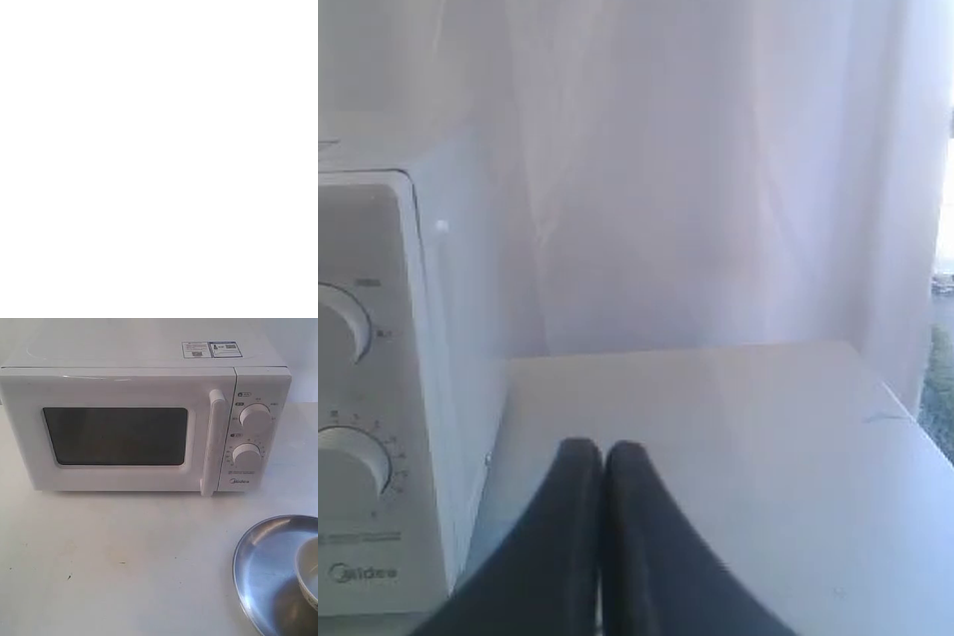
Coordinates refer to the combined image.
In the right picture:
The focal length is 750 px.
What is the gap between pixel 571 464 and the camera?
10.6cm

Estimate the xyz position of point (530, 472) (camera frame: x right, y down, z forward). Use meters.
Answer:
(-0.068, 0.100, 0.485)

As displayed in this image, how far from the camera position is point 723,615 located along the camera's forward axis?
7.3 centimetres

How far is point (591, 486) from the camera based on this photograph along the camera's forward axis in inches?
3.89

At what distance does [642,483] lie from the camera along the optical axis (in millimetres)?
102

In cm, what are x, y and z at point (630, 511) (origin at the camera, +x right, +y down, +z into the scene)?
(-0.1, 2.4, 9.3)

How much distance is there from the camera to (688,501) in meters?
0.447

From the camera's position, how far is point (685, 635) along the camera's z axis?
0.226 feet

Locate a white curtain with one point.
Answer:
[724,147]

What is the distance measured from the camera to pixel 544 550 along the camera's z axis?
83 mm

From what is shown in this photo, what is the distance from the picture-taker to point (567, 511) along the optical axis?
0.092 m
